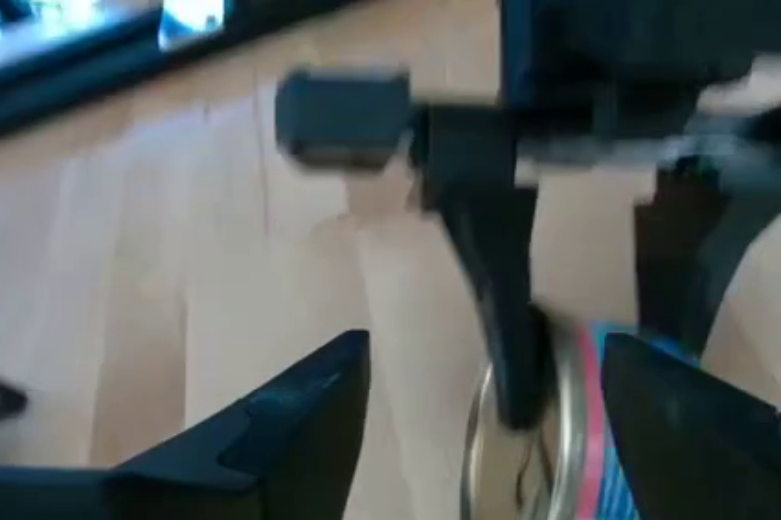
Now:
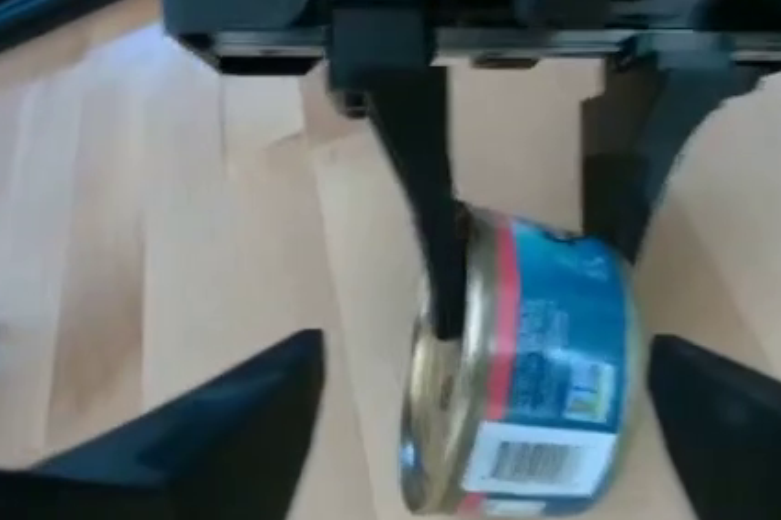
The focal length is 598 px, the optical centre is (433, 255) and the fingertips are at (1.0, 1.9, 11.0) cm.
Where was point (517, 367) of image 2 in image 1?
[606, 468]
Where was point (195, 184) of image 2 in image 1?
[238, 262]
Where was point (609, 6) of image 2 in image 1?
[681, 129]
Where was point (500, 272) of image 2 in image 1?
[586, 371]
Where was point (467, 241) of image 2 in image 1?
[551, 338]
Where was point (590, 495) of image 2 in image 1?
out of view
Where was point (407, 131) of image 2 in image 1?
[491, 239]
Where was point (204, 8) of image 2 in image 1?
[317, 124]
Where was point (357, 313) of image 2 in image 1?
[406, 396]
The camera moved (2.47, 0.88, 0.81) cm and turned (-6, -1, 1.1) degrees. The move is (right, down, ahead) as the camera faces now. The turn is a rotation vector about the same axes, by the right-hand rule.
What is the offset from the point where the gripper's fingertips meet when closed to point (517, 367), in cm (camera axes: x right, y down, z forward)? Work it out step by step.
Same point in image 1: (606, 468)
Lens distortion: small
Without the rotation = (606, 468) rotated by (6, 1, -1.1) degrees = (615, 397)
Disparity in x = 615 − 517 = 98 px
Pixels from centre = 615 − 433 = 182 px
Depth = (focal length × move right − pixels from centre × move ahead) ÷ disparity = (598 × 2.47 − 182 × 0.81) ÷ 98 = (1477.06 − 147.42) ÷ 98 = 1329.64 ÷ 98 = 13.6 cm
Right of the camera = (x − centre x) × depth ÷ focal length = (517 − 433) × 13.6 ÷ 598 = 1.9 cm
Down from the camera = (y − centre y) × depth ÷ focal length = (367 − 255) × 13.6 ÷ 598 = 2.5 cm
From the fingertips = (right, down, depth) − fingertips = (1.9, 2.5, 13.6) − (1.0, 1.9, 11.0) = (0.9, 0.6, 2.6) cm
Would closing now pinch that exact spot? no
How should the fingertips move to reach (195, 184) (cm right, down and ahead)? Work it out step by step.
Same point in image 1: (238, 262)
Lens distortion: small
Without the rotation = (238, 262) rotated by (6, 1, -1.1) degrees = (248, 203)
Disparity in x = 248 − 195 = 53 px
Pixels from centre = 248 − 433 = -185 px
Depth = (focal length × move right − pixels from centre × move ahead) ÷ disparity = (598 × 2.47 − (-185) × 0.81) ÷ 53 = (1477.06 − (-149.85)) ÷ 53 = 1626.91 ÷ 53 = 30.7 cm
Right of the camera = (x − centre x) × depth ÷ focal length = (195 − 433) × 30.7 ÷ 598 = -12.2 cm
Down from the camera = (y − centre y) × depth ÷ focal length = (184 − 255) × 30.7 ÷ 598 = -3.6 cm
From the fingertips = (right, down, depth) − fingertips = (-12.2, -3.6, 30.7) − (1.0, 1.9, 11.0) = (-13.2, -5.5, 19.7) cm
Would closing now pinch that exact spot? no
